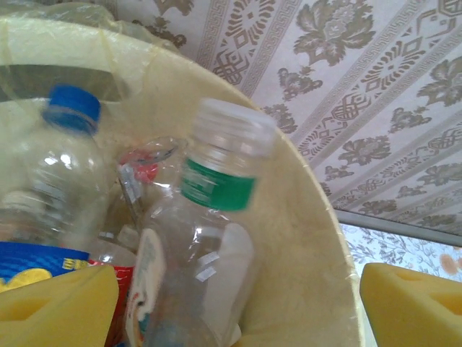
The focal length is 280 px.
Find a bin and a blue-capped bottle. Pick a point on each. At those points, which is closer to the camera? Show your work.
Bin: at (304, 303), depth ≈ 14.9 cm
Blue-capped bottle: at (58, 152), depth ≈ 20.6 cm
Depths: 14.9 < 20.6
Answer: bin
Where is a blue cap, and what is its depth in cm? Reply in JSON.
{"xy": [73, 97], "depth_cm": 17.4}
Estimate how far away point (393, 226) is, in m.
0.558
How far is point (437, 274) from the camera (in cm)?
52.4
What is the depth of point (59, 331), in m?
0.065
